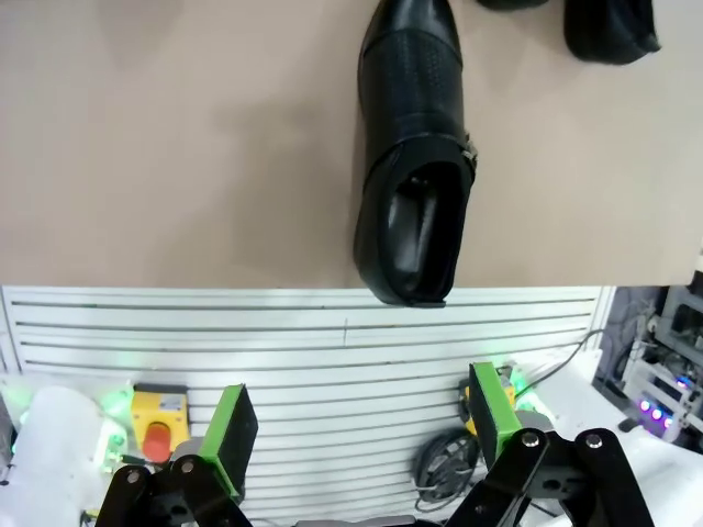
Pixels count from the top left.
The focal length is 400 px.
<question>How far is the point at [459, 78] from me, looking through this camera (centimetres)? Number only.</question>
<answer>27.7</answer>
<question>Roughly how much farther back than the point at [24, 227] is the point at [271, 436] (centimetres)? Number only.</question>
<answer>30.2</answer>
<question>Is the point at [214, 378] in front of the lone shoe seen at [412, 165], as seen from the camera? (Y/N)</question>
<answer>N.</answer>
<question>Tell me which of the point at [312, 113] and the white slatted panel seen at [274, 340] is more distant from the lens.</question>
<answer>white slatted panel seen at [274, 340]</answer>
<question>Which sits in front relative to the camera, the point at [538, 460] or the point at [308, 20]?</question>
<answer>point at [538, 460]</answer>
